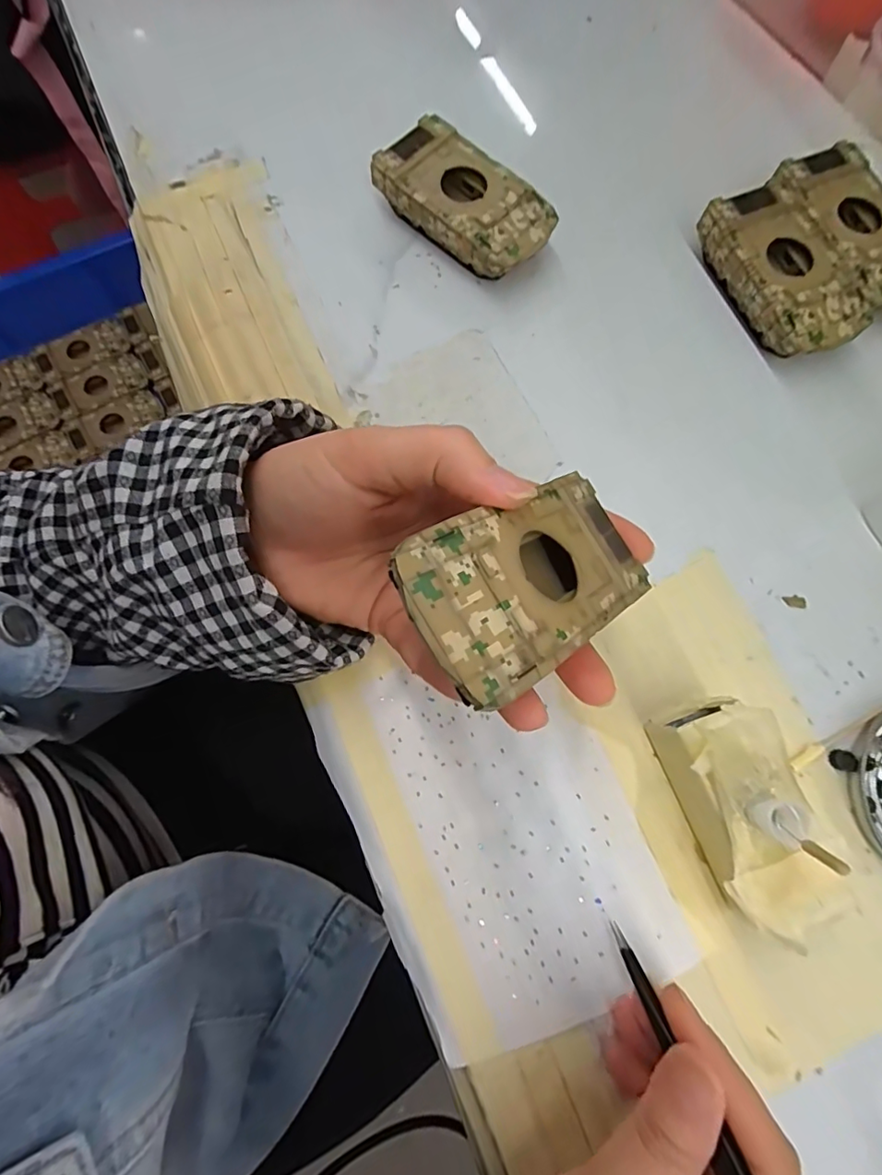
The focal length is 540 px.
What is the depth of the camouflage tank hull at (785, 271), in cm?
28.4
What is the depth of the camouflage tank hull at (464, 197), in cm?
28.9
